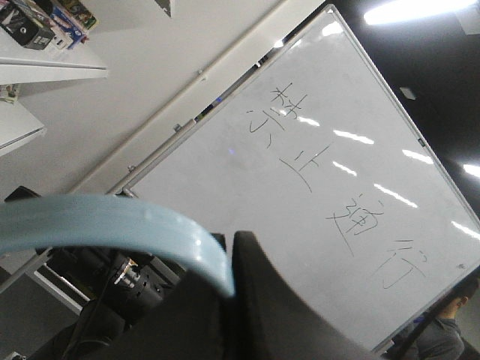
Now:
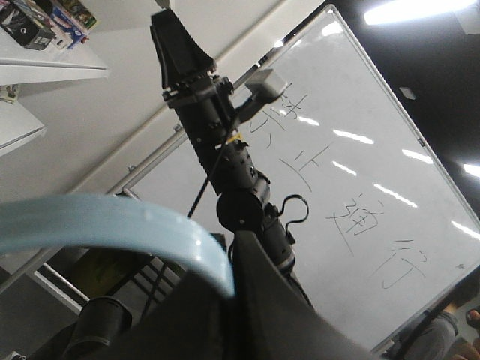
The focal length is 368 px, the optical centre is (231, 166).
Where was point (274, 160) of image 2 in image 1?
[274, 160]
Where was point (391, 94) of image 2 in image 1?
[391, 94]
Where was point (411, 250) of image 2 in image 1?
[411, 251]
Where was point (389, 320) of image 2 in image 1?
[389, 320]
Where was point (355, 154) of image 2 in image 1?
[356, 154]
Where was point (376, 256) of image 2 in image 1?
[377, 257]
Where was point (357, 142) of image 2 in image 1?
[357, 142]
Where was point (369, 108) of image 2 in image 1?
[369, 108]
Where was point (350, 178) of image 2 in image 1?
[350, 178]
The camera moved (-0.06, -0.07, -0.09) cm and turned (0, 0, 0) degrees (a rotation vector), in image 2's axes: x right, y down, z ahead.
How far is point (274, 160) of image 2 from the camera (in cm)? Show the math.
In image 1: (274, 160)
Lens distortion: small
Corrected for the turn = (274, 160) rotated by (0, 0, 0) degrees = (274, 160)
Disparity in x = 274 - 274 = 0 px, too small to triangulate
Depth ≈ 123.6 cm
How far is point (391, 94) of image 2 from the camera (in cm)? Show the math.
In image 1: (391, 94)
Lens distortion: small
Corrected for the turn = (391, 94) rotated by (0, 0, 0) degrees = (391, 94)
Disparity in x = 391 - 391 = 0 px, too small to triangulate
Depth ≈ 126.2 cm
